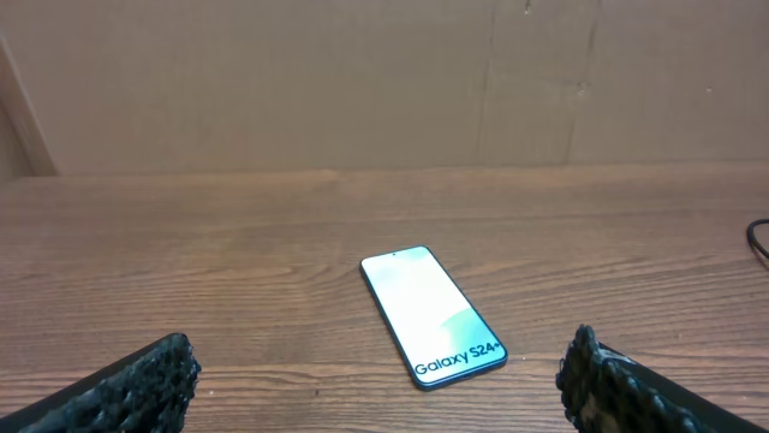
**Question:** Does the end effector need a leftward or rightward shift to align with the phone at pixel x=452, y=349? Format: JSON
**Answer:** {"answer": "right"}

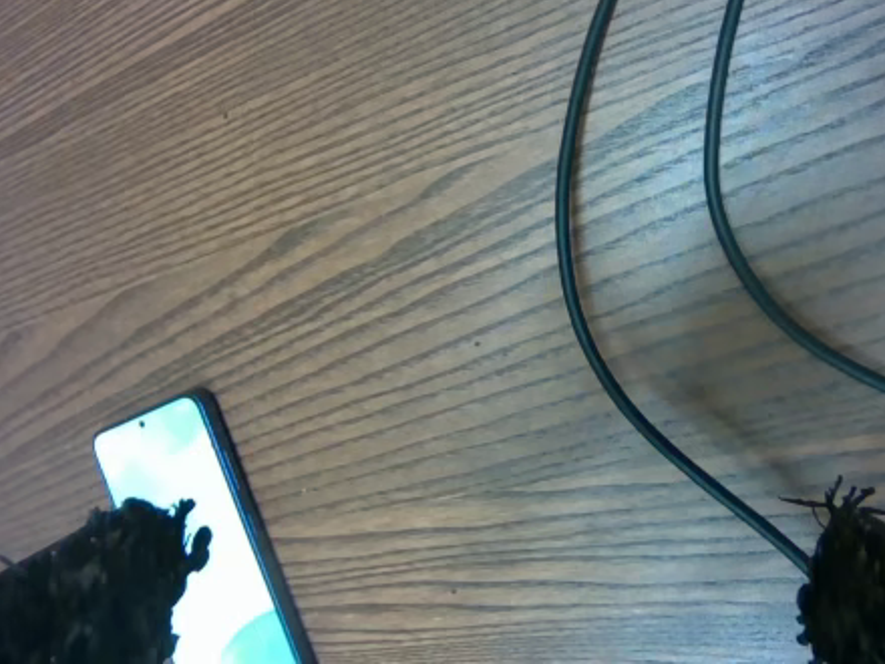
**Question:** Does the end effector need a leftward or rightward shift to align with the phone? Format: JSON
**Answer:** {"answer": "left"}

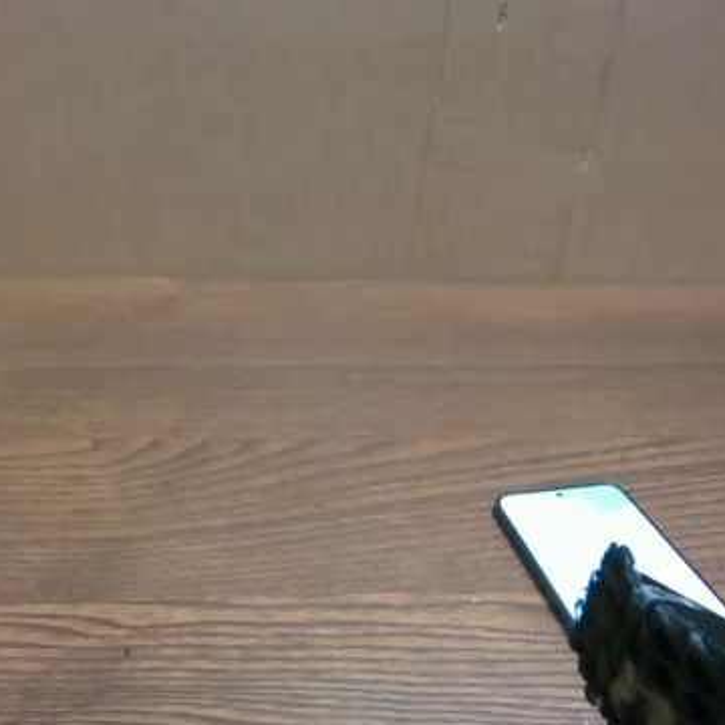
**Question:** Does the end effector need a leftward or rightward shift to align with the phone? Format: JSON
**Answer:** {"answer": "right"}

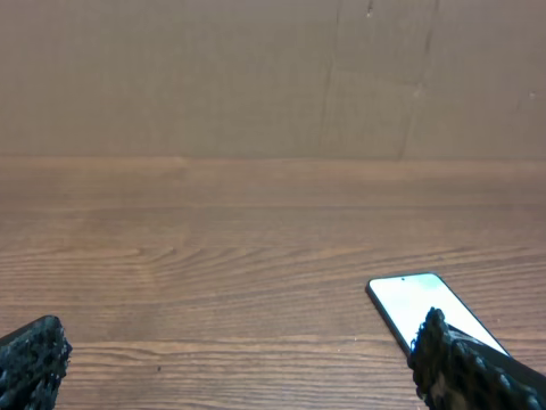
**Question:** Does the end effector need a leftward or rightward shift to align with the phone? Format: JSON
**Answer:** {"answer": "right"}

